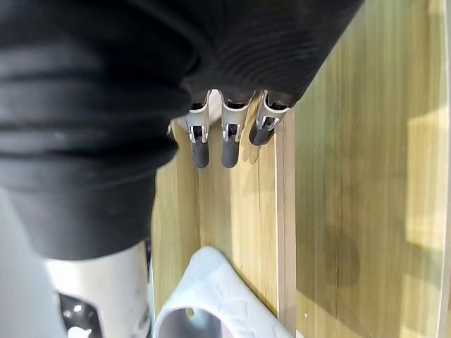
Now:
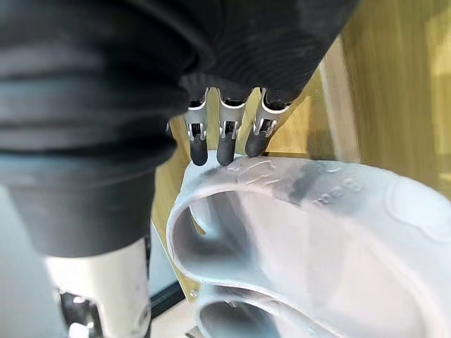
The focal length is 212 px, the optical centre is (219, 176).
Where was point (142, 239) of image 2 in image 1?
on the gripper
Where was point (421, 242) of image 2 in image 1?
out of view
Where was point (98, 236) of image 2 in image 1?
on the gripper
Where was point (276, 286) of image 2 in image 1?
out of view
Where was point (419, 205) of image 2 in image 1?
out of view
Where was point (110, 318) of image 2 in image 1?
on the gripper
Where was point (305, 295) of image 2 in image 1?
out of view
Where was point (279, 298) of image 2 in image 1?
out of view
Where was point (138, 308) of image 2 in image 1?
on the gripper
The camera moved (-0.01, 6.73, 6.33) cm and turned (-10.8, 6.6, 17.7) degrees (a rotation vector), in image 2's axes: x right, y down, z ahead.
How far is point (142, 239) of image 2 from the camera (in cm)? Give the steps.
In image 1: it moves with the camera, so can't triangulate
Estimated depth ≈ 6.0 cm
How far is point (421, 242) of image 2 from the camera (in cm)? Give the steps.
In image 1: out of view, so can't triangulate
Estimated depth ≈ 7.9 cm
